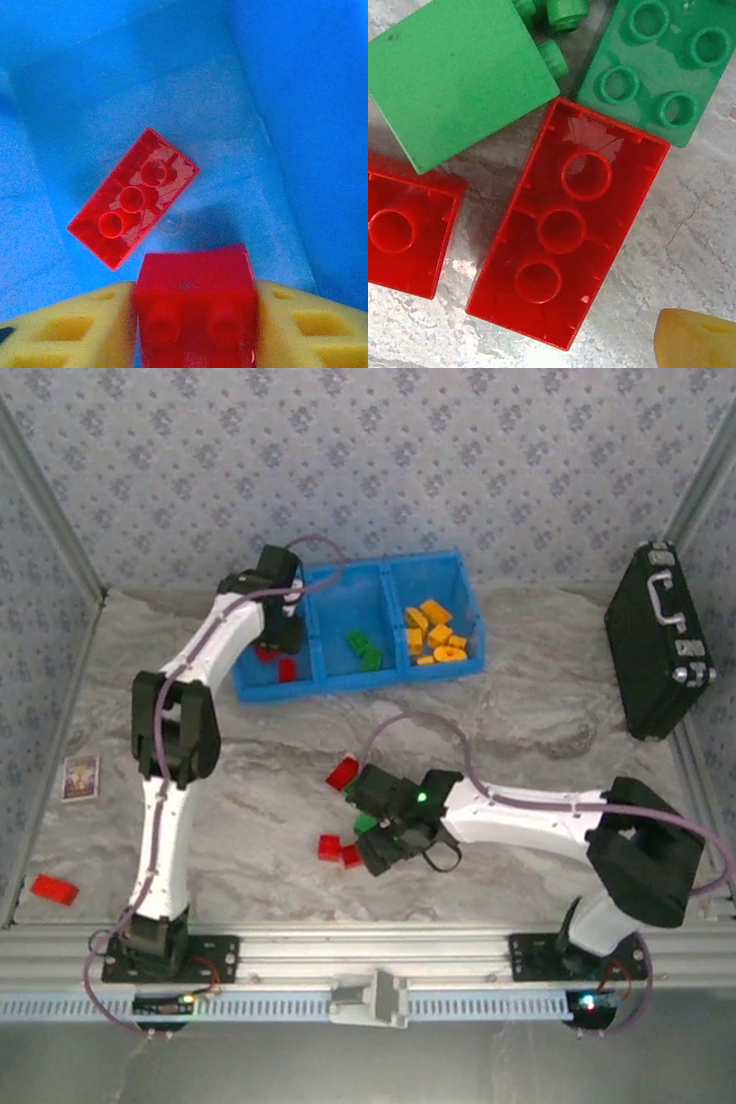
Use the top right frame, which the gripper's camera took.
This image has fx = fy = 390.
1. Can you tell which is nearer the fingertips, the green block located at <451, 67> or the green plate located at <684, 38>? Tell me briefly.
The green block is the nearer one.
